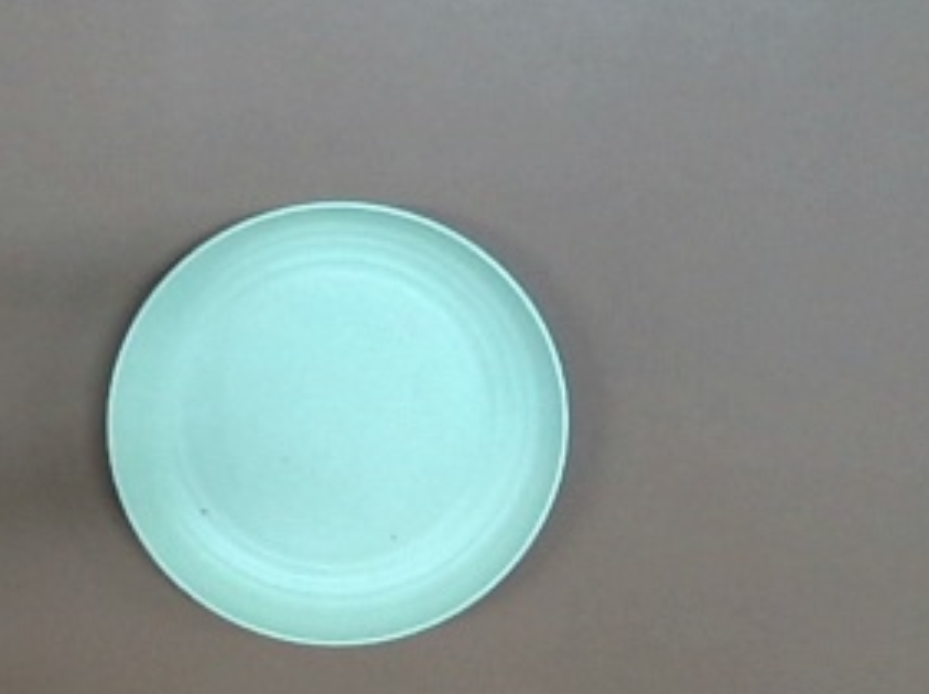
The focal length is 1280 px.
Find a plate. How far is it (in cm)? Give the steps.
Position in the image: (335, 414)
Edges: (107, 423), (566, 423)
Span in pixels = 566 − 107 = 459 px
Actual span ≈ 22.4 cm
Distance from the camera = focal length × actual span / span in pixels = 1280 × 22.4 / 459 = 62.5 cm
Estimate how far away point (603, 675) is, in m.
0.678
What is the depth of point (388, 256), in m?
0.621
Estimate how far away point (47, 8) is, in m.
0.603
